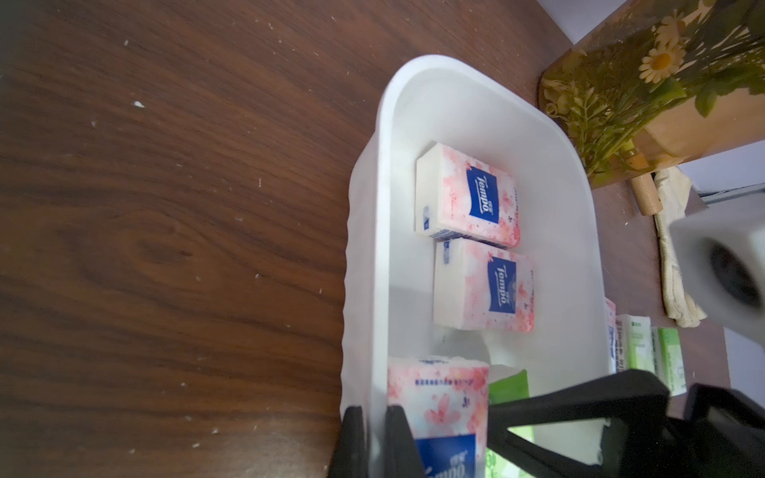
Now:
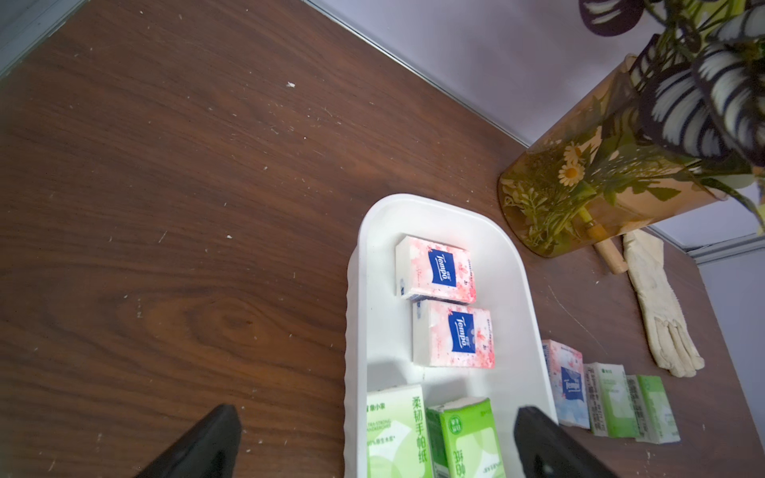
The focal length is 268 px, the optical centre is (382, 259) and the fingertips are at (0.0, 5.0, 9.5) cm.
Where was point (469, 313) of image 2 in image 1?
[512, 260]
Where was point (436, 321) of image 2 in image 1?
[473, 269]
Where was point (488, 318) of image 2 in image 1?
[532, 269]
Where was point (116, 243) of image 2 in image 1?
out of view
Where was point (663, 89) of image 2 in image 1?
out of view
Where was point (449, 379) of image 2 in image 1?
[473, 342]
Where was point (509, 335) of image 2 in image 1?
[555, 291]
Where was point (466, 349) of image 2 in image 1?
[505, 308]
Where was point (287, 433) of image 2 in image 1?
[257, 416]
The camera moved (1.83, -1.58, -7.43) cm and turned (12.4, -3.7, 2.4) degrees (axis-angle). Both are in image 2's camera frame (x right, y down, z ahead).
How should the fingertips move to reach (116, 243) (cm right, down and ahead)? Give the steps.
Match in image 1: out of view, so can't triangulate
Estimated depth: about 18.1 cm
Right of the camera = (x - centre x) * depth / focal length = (116 - 382) * 18.1 / 268 = -18.0 cm
Down from the camera = (y - centre y) * depth / focal length = (243 - 259) * 18.1 / 268 = -1.1 cm
Offset = (right, down, depth) - fingertips = (-18.0, -1.1, 18.1) - (0.0, 5.0, 9.5) = (-18.0, -6.1, 8.6) cm
Would the fingertips close on that exact spot? no
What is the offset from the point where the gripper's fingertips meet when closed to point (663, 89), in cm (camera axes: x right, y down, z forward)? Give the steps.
Match in image 1: out of view, so can't triangulate
Estimated depth: about 18.4 cm
Right of the camera: about 19.2 cm
Down from the camera: about -11.0 cm
Offset = (right, down, depth) - fingertips = (19.2, -11.0, 18.4) - (0.0, 5.0, 9.5) = (19.2, -16.0, 8.9) cm
Would the fingertips close on that exact spot? no
